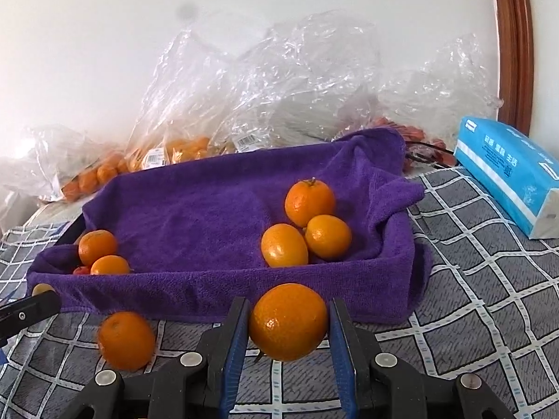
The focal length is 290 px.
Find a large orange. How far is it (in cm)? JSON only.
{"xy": [289, 318], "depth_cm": 10.3}
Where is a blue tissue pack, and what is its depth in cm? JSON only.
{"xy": [494, 145], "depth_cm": 22.0}
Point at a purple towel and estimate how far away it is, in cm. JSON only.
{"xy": [188, 225], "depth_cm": 27.6}
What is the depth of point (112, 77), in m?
0.41
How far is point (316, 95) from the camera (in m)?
0.31
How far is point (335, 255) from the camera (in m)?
0.20
